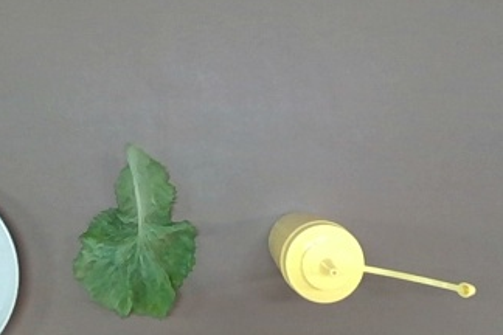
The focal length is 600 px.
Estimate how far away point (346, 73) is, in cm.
62.4
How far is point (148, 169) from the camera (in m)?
0.620
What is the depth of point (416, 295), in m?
0.625
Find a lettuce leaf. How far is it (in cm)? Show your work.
Pixel: (134, 261)
Endpoints: (108, 307), (172, 185)
Span in the image = √((172 − 108)² + (307 − 185)²) = 138 px
Actual span ≈ 14.1 cm
Depth = focal length × actual span ÷ span in the image = 600 × 14.1 ÷ 138 = 61.3 cm
